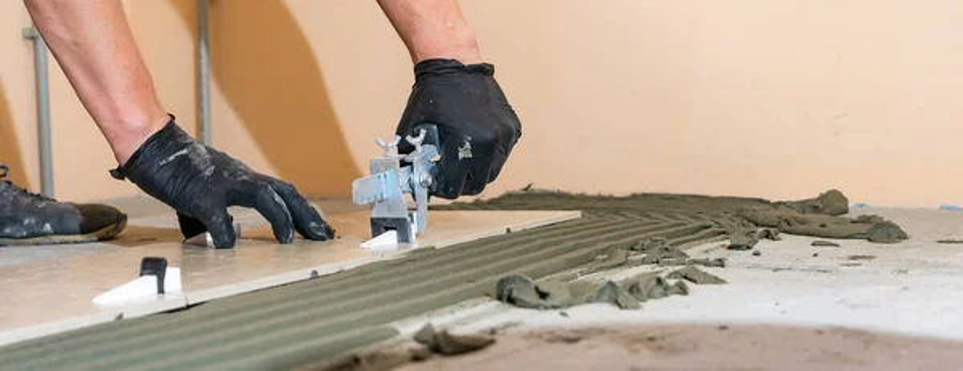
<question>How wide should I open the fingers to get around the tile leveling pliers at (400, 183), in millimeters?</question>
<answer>66 mm</answer>
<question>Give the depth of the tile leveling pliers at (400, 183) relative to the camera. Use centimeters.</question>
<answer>139.9 cm</answer>
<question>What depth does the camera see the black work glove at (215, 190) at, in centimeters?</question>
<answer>141.4 cm</answer>
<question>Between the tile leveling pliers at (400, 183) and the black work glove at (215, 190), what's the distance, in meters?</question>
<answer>0.175 m</answer>
